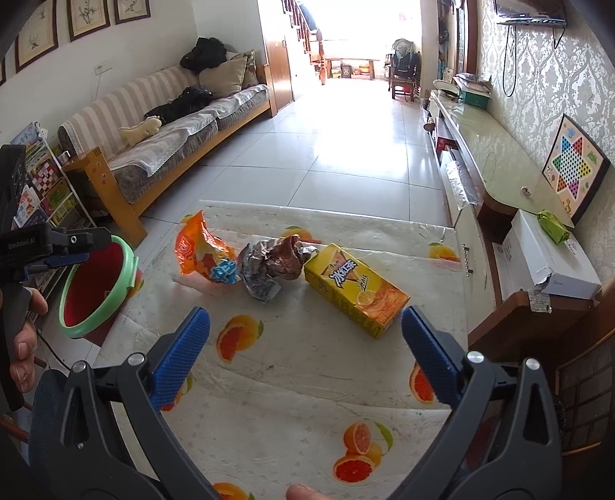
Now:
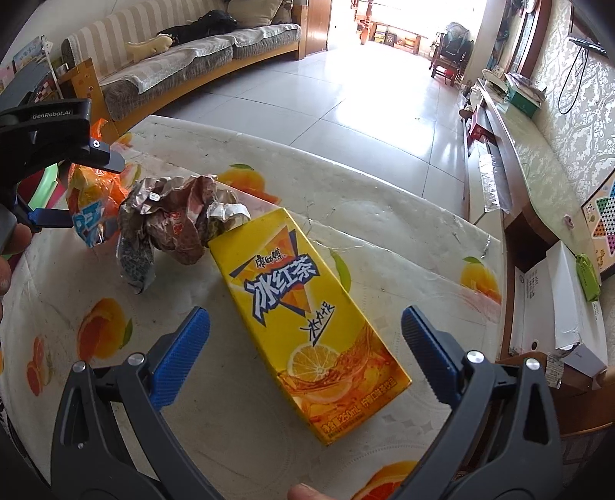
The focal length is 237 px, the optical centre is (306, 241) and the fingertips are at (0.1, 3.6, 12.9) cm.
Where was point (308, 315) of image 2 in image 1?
[358, 280]
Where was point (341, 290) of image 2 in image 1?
[369, 269]
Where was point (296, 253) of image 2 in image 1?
[345, 259]
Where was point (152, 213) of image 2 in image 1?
[268, 258]
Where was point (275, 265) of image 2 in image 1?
[338, 266]
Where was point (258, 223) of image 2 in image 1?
[324, 251]
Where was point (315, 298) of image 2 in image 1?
[359, 274]
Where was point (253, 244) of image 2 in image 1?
[326, 260]
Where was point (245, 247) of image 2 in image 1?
[323, 262]
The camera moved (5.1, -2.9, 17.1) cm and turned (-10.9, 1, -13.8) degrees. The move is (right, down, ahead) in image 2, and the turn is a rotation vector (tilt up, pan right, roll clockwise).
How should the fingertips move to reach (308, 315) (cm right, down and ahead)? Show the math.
Match in image 1: (358, 280)
Lens distortion: small
Corrected for the turn = (358, 280) rotated by (10.9, -1, 13.8) degrees = (348, 245)
Shift in y = 245 − 315 = -70 px
Pixels from centre = 245 − 241 = 4 px
Depth = (focal length × move down − pixels from centre × move ahead) / shift = (237 × (-2.9) − 4 × 17.1) / (-70) = (-687.3 − 68.4) / (-70) = -755.7 / (-70) = 10.8 cm
Right of the camera = (x − centre x) × depth / focal length = (308 − 306) × 10.8 / 237 = 0.1 cm
Down from the camera = (y − centre y) × depth / focal length = (315 − 241) × 10.8 / 237 = 3.4 cm
From the fingertips = (right, down, depth) − fingertips = (0.1, 3.4, 10.8) − (0.1, 3.6, 12.9) = (0.0, -0.2, -2.1) cm
Is that point where the fingertips would close? yes
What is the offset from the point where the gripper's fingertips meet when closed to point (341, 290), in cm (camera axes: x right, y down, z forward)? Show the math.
Match in image 1: (369, 269)
Lens distortion: small
Corrected for the turn = (369, 269) rotated by (10.9, -1, 13.8) degrees = (361, 238)
Shift in y = 238 − 290 = -52 px
Pixels from centre = 238 − 241 = -3 px
Depth = (focal length × move down − pixels from centre × move ahead) / shift = (237 × (-2.9) − (-3) × 17.1) / (-52) = (-687.3 − (-51.3)) / (-52) = -636 / (-52) = 12.2 cm
Right of the camera = (x − centre x) × depth / focal length = (341 − 306) × 12.2 / 237 = 1.8 cm
Down from the camera = (y − centre y) × depth / focal length = (290 − 241) × 12.2 / 237 = 2.5 cm
From the fingertips = (right, down, depth) − fingertips = (1.8, 2.5, 12.2) − (0.1, 3.6, 12.9) = (1.7, -1.1, -0.7) cm
Is that point where the fingertips would close? maybe
